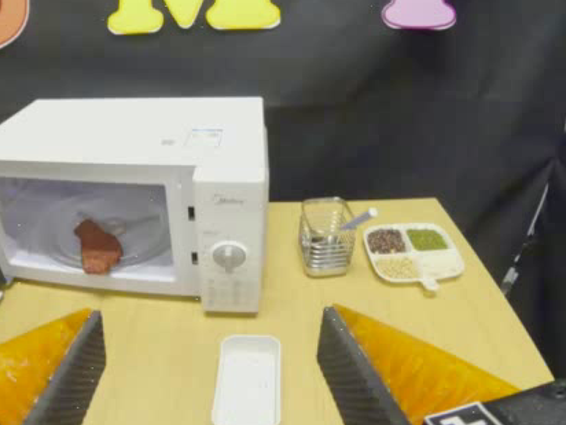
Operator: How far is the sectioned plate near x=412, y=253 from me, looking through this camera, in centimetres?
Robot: about 74.1cm
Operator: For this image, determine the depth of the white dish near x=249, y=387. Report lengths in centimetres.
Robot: about 46.9cm
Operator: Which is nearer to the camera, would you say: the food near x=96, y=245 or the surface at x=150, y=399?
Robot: the surface at x=150, y=399
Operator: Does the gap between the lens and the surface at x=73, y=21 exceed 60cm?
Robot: yes
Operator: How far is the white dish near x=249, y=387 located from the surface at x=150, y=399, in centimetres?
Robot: about 11.4cm
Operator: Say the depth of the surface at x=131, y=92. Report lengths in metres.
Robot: about 0.858m
